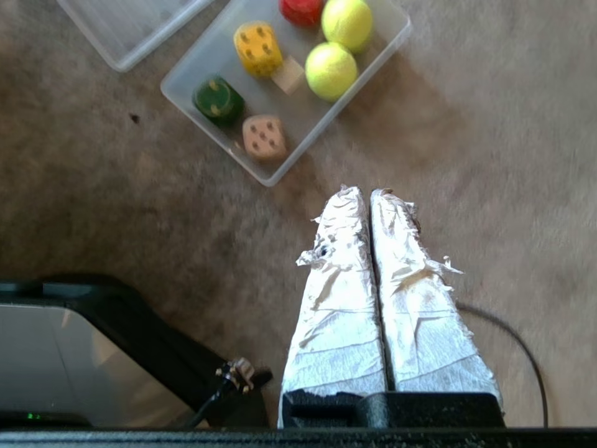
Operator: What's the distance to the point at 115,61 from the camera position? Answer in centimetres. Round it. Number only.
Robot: 59
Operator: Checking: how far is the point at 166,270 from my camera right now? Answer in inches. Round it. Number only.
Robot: 24
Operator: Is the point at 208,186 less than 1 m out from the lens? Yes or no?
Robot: yes
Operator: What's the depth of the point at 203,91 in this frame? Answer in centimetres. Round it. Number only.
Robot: 53
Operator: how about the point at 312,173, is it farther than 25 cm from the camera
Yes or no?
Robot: yes
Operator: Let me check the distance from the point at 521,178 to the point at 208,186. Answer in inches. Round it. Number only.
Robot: 18
